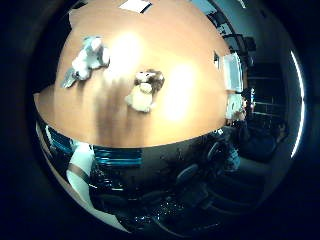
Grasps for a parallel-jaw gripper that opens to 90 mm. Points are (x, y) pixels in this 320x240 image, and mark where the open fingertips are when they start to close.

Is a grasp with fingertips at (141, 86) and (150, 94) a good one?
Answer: No

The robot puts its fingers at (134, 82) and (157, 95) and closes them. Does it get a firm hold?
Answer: Yes

